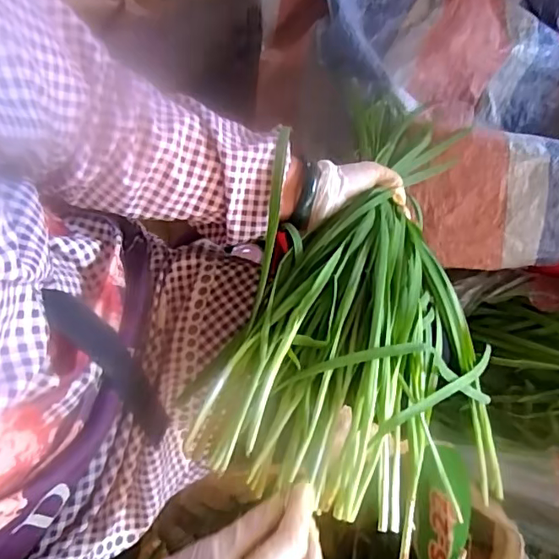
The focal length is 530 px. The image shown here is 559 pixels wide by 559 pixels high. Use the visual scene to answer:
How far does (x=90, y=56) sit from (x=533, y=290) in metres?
0.554

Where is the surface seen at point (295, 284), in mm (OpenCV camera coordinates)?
(14, 5, 441)

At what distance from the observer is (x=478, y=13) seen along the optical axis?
67.5 cm

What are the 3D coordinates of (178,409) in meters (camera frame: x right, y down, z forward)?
(-0.097, 0.125, 0.505)

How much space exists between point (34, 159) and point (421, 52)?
1.688 feet

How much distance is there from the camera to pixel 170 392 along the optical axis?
49.0cm

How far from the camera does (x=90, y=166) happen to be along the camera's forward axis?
1.281ft

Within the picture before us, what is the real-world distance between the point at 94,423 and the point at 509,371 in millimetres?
522

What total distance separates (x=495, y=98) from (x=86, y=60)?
0.556 meters

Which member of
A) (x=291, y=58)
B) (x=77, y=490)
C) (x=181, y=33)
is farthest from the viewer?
(x=181, y=33)

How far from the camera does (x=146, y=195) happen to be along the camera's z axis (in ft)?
1.430

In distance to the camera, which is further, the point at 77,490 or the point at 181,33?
the point at 181,33

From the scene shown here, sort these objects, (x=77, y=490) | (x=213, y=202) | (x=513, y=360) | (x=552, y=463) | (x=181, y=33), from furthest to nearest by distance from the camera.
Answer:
(x=181, y=33) > (x=513, y=360) > (x=552, y=463) > (x=213, y=202) > (x=77, y=490)

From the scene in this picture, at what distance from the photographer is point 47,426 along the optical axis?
0.347m

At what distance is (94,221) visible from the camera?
1.486 ft

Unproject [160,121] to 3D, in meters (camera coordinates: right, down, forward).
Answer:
(-0.094, -0.126, 0.417)

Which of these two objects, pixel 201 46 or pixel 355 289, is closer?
pixel 355 289

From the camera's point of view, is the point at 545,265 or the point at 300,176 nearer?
the point at 300,176

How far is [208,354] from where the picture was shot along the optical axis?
0.490 metres

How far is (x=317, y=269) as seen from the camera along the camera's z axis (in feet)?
1.458

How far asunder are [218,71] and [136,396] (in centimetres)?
99.9

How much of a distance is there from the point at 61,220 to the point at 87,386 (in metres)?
0.161

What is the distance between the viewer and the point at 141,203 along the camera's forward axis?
440 mm
